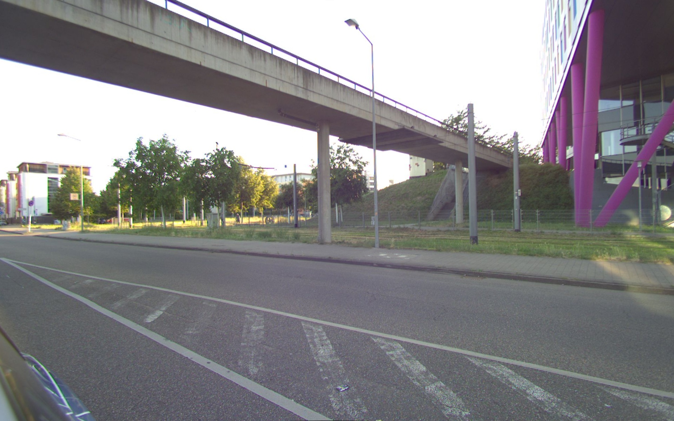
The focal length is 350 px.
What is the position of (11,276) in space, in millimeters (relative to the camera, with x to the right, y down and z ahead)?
(-8010, 1632, 8759)

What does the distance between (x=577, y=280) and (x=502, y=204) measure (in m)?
28.4

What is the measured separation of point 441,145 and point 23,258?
2294 cm

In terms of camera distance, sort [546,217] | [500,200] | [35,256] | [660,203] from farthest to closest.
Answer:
[500,200], [546,217], [660,203], [35,256]

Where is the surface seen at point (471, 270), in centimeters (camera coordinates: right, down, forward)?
(362, 153, 906)

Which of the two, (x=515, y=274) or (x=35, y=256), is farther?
(x=35, y=256)

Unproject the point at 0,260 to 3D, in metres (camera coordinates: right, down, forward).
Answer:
(-11.60, 1.73, 12.27)

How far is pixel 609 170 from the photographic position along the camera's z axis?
30342 millimetres

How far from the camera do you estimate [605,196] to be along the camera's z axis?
97.4ft

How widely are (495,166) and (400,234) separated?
1845cm

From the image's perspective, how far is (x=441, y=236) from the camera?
2269 centimetres

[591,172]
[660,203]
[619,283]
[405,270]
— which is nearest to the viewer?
[619,283]

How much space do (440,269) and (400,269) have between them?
1.11 meters

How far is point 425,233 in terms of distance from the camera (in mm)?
24682

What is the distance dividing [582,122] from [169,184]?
30860 millimetres

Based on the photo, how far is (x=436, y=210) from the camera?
3947cm

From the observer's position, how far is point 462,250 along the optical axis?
12.6 m

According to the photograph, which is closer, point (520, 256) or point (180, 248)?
point (520, 256)

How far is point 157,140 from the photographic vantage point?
27468 millimetres

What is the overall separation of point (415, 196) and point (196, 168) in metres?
26.8

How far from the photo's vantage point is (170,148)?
27581mm

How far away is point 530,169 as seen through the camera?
3549 centimetres
